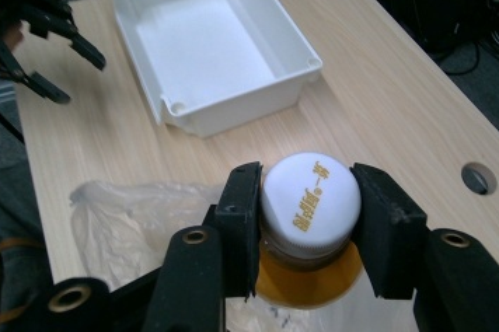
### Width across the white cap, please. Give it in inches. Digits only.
1.1

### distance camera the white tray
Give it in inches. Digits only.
18.7

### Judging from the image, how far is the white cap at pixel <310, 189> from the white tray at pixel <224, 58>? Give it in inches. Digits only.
17.1

